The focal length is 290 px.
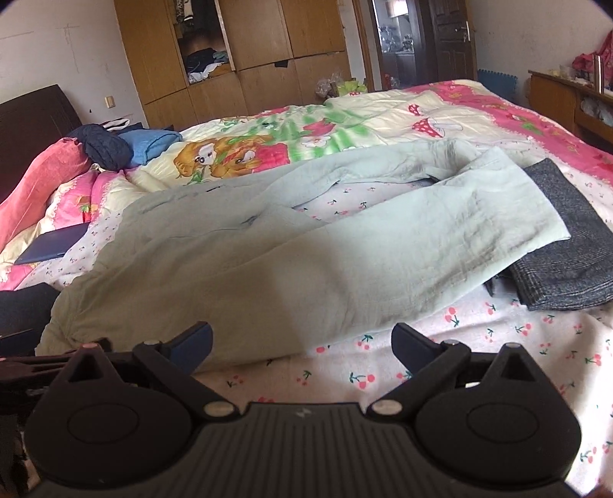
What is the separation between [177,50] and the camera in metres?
1.575

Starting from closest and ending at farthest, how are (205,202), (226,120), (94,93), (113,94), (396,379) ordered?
1. (396,379)
2. (205,202)
3. (226,120)
4. (94,93)
5. (113,94)

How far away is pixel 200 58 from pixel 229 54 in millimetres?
617

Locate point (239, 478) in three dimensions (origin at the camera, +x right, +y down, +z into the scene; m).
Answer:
(-0.011, 0.037, 0.036)

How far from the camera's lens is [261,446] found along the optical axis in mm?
44

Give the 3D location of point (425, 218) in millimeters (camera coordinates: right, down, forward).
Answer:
(124, -40, 269)

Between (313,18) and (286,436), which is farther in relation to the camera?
(313,18)

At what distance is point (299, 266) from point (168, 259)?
0.544 ft

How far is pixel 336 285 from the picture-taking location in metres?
0.244

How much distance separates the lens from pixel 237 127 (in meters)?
0.910

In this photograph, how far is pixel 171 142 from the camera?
87.9 cm

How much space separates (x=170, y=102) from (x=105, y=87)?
591 mm

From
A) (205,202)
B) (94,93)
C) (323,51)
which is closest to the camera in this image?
(205,202)

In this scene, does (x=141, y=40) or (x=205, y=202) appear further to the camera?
(x=141, y=40)

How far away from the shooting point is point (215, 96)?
1.860 metres

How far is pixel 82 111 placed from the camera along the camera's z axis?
1131 millimetres

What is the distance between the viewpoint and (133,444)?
0.126ft

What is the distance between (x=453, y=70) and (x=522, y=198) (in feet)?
8.362

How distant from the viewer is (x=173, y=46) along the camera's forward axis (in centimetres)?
154.4

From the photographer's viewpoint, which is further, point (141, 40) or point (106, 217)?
point (141, 40)

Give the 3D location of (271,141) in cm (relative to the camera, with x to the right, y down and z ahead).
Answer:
(-7.7, -28.1, 64.6)

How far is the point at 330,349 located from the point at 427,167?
0.352m

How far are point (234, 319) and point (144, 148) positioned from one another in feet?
2.812
